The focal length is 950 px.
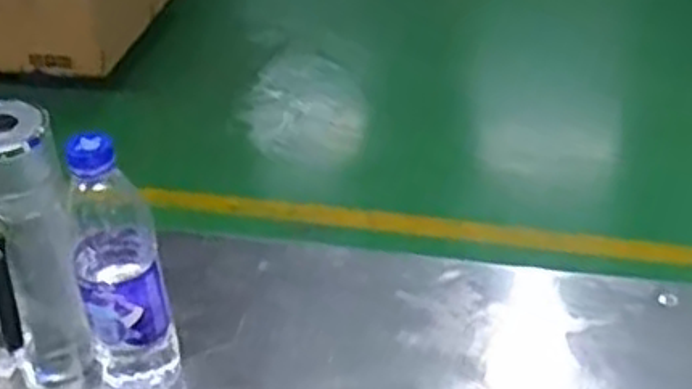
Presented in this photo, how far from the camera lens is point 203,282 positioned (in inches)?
34.76

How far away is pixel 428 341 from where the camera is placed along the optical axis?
81.5 cm

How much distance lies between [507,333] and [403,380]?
3.94 inches

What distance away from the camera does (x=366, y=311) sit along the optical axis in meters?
0.852

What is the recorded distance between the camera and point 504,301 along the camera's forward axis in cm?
84.4

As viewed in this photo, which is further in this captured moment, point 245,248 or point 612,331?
point 245,248

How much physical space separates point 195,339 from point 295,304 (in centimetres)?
9.8

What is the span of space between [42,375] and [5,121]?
233 mm

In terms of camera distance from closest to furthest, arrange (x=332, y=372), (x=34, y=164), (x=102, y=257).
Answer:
1. (x=34, y=164)
2. (x=102, y=257)
3. (x=332, y=372)

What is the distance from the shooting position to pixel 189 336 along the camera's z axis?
2.692 ft

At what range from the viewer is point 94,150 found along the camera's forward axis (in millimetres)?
639

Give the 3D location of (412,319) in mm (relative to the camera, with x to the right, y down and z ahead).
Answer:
(59, 111, 838)

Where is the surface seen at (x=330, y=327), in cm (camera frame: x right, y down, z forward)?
(-1.4, 11.8, 84.0)

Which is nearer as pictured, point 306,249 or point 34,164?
point 34,164

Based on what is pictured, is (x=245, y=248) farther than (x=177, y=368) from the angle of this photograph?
Yes

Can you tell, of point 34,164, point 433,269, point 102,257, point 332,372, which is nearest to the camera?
point 34,164

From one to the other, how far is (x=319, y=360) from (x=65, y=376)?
0.702ft

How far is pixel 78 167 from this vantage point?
0.637 metres

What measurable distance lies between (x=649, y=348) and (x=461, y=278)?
0.174 m

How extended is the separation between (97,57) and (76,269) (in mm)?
2176

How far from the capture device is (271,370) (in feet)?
2.643

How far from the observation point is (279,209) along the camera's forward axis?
2.307 meters

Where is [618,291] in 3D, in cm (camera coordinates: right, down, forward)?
(24.6, 8.8, 85.9)
